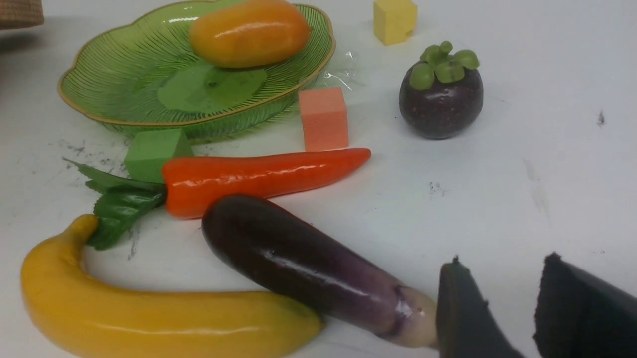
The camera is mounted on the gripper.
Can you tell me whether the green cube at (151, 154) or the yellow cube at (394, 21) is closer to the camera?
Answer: green cube
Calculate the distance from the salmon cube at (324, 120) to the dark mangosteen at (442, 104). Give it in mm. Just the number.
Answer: 86
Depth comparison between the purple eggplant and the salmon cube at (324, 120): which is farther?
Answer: salmon cube
